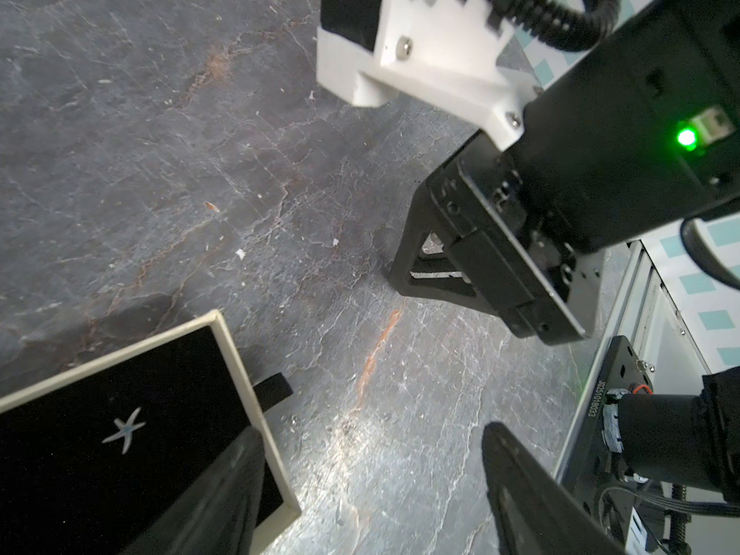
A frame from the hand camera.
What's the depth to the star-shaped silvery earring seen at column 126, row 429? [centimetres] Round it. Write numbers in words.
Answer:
Ten centimetres
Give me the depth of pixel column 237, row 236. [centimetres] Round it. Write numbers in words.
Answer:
Fifteen centimetres
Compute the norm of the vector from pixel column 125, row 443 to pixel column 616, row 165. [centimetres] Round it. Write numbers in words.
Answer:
Seventeen centimetres
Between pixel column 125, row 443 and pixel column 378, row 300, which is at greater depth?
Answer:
Pixel column 378, row 300
